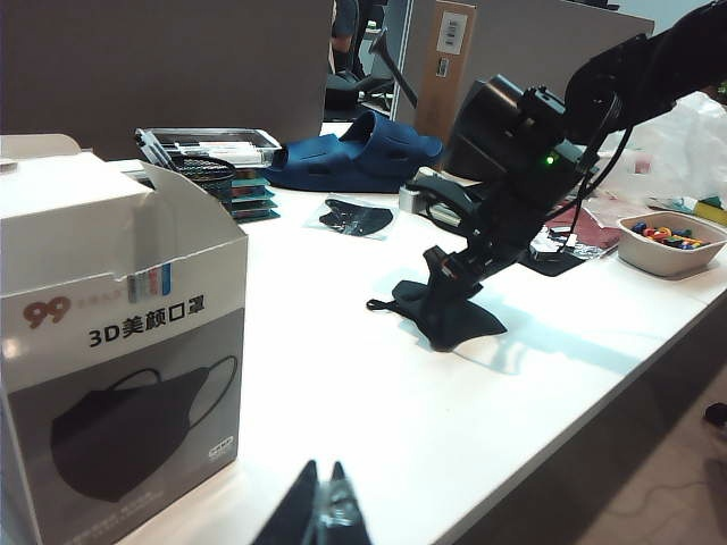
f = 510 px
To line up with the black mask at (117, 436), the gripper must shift left.
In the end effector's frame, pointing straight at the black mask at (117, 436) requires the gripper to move down.
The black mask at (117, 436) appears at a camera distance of 259 millimeters.
